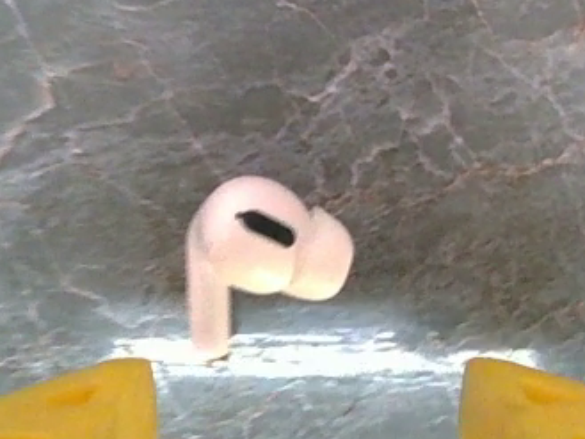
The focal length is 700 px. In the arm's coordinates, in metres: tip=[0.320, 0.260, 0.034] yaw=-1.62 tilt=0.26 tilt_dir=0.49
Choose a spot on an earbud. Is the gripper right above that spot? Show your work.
Earbud: at (260, 260)
Going straight down, the gripper lands at: (322, 331)
Gap right in the image ≈ -0.010 m
Gap up in the image ≈ 0.013 m
Image right, in the arm's axes = (cos(yaw), sin(yaw)) = (cos(-1.62), sin(-1.62)) = (-0.049, -0.999)
Image up, in the arm's axes = (-sin(yaw), cos(yaw)) = (0.999, -0.049)
Move = gap right × image right + gap up × image up = -0.010 × (-0.049, -0.999) + 0.013 × (0.999, -0.049) = (0.013, 0.009) m
Goal = tip + move = (0.320, 0.260) + (0.013, 0.009) = (0.333, 0.269) m
Distance to move = √(0.013² + 0.009²) = 0.016 m
Lined up (within 0.02 m)? 0.016 < 0.02, so yes
